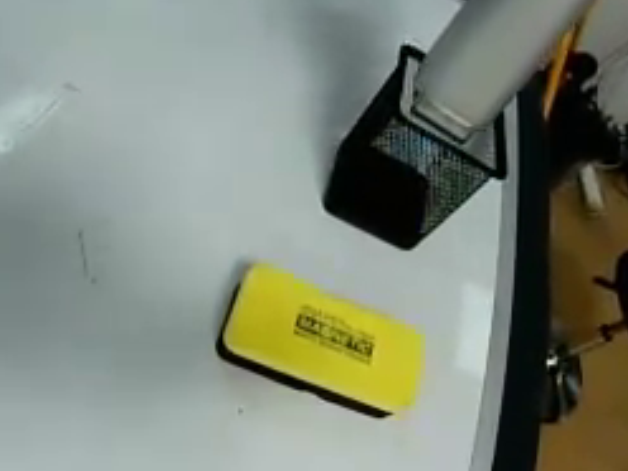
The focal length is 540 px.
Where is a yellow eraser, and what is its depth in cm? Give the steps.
Pixel: (310, 340)
Endpoints: (232, 306), (416, 380)
Size in the image = √((416 - 232)² + (380 - 306)²) = 198 px
Real size ≈ 10.8 cm
Depth = focal length · real size / size in the image = 540 · 10.8 / 198 = 29.5 cm
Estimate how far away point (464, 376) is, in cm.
33.1
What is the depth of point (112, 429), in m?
0.241
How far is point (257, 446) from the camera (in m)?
0.264
